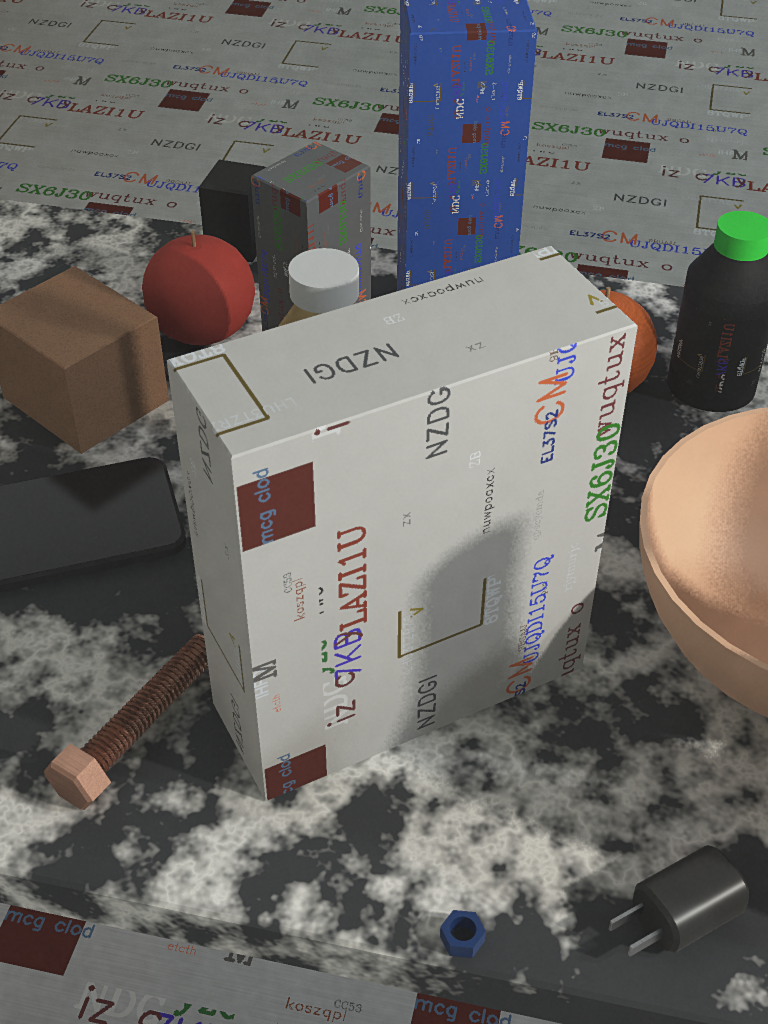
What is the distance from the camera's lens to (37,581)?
0.697 meters

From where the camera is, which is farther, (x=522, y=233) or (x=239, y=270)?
(x=522, y=233)

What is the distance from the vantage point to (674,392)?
2.662 feet

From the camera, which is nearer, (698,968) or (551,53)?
(698,968)

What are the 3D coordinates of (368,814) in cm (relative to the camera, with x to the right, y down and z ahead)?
(-0.7, 13.4, 60.2)

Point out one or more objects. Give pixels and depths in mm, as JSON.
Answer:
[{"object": "charger", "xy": [686, 900], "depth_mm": 544}, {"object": "box", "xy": [462, 134], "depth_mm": 742}]

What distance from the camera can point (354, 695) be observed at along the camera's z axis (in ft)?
1.923

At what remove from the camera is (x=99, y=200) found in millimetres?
2103

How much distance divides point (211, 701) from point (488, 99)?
34.9 centimetres

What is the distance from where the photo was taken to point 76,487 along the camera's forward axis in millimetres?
741

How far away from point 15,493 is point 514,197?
32.2 centimetres

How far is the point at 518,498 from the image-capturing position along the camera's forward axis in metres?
0.553

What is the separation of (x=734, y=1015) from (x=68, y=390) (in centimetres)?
45.5

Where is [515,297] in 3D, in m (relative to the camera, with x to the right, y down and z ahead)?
(0.051, -0.084, 0.531)

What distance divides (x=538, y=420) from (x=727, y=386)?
11.71 inches

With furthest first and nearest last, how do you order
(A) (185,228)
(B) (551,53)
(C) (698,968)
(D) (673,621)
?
(B) (551,53) → (A) (185,228) → (D) (673,621) → (C) (698,968)

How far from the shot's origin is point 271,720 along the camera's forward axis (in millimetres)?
570

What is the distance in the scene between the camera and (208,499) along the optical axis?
515 millimetres
